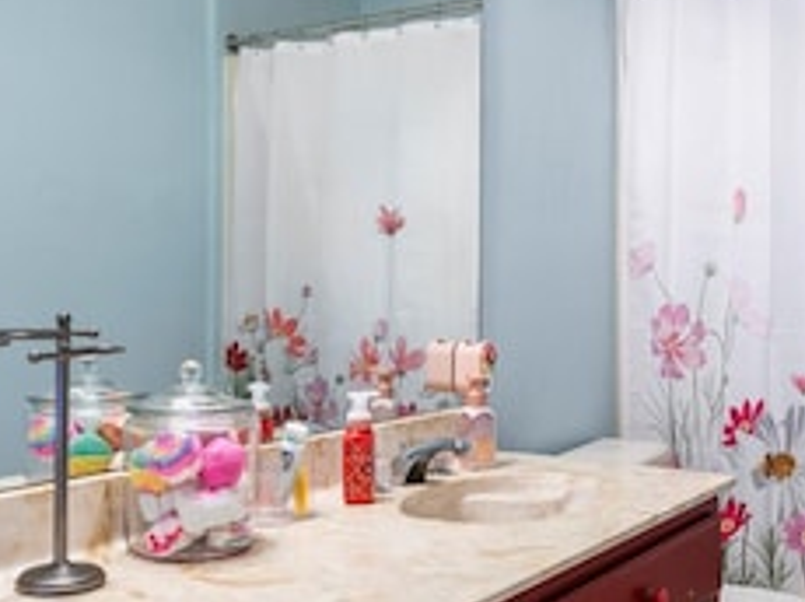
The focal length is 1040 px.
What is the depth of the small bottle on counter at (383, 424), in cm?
194.2
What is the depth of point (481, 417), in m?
2.030
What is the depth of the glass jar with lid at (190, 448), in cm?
134.7
